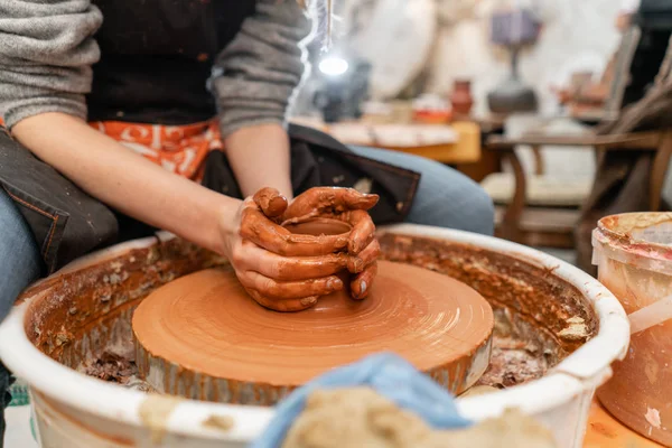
The camera sees the wet clay pot located at (319, 227) at a depth of 944 mm.
